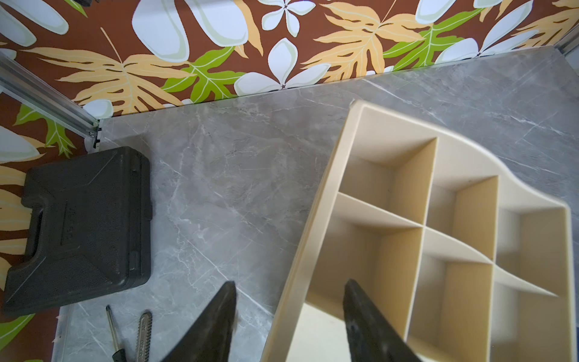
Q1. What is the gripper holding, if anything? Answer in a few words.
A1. Nothing, it is empty.

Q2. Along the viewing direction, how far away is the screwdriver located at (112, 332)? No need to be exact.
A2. 33 centimetres

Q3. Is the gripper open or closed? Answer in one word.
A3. Open

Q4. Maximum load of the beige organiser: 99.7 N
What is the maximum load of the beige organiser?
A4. The maximum load of the beige organiser is 99.7 N.

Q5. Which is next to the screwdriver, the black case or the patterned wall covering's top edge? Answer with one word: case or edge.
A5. Case

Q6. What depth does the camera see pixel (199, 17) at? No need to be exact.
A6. 34 centimetres

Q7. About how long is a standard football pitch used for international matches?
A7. It is usually about 100 to 110 metres long.

